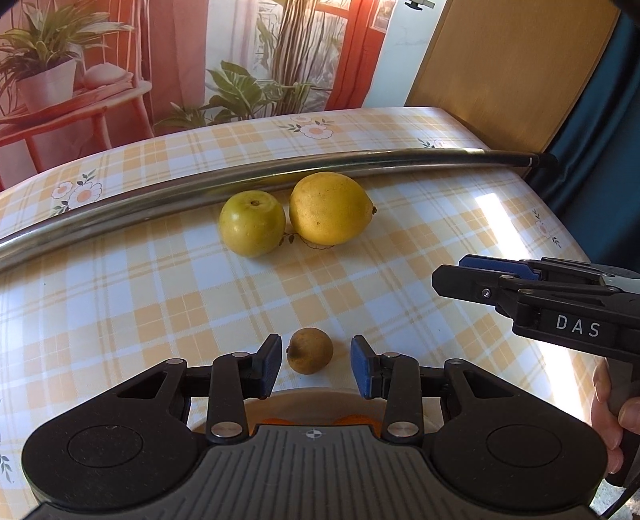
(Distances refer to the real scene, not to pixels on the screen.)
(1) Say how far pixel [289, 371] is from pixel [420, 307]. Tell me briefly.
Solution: Pixel [289, 371] and pixel [420, 307] are 0.107m apart.
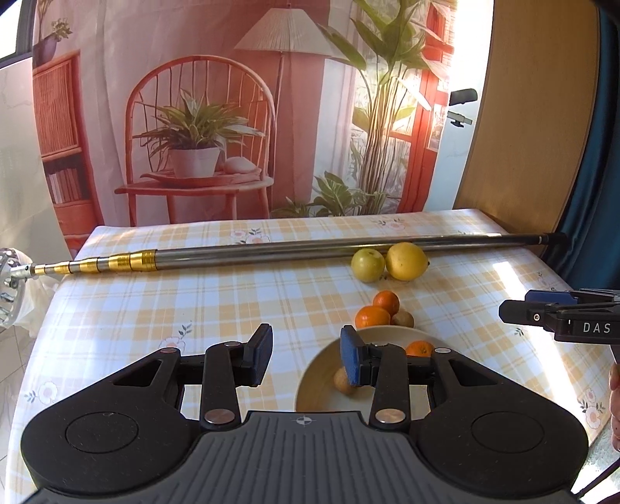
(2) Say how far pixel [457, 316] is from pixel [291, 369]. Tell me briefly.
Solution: Pixel [457, 316] and pixel [291, 369] are 0.228m apart.
